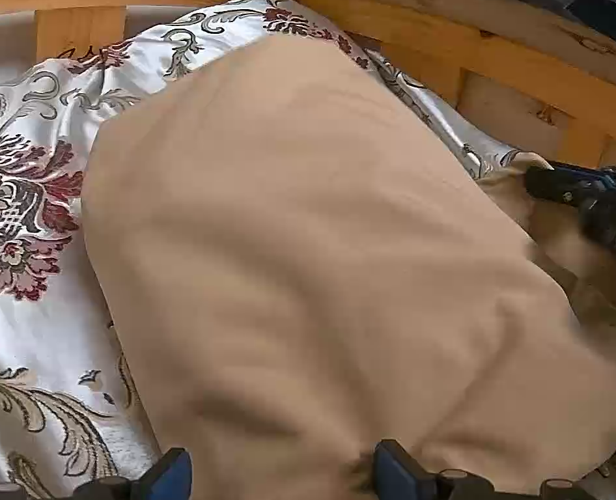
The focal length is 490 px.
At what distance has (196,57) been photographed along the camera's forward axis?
1.624 feet

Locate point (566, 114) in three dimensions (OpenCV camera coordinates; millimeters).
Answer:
(292, -166, 482)

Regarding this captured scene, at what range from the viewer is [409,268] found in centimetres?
17.4

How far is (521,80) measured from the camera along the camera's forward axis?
1.657 feet

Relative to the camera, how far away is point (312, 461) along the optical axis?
5.52 inches

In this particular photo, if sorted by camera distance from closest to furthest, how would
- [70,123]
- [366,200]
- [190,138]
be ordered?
[366,200], [190,138], [70,123]

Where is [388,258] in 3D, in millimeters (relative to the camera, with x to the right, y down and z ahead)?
(29, 3, 176)

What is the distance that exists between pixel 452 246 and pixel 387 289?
34 mm

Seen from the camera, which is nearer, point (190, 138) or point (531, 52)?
point (190, 138)

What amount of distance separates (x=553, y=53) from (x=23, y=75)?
1.980 ft

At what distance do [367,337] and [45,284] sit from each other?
21.5cm

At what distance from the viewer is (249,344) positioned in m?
0.165

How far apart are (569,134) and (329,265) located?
0.447m

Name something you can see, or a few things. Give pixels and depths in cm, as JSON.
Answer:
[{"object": "large tan garment", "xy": [309, 281], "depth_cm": 17.2}]

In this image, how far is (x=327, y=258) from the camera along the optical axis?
0.175m

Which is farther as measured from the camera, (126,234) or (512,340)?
(126,234)

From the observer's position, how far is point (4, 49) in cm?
47.1

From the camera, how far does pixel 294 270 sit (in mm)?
175
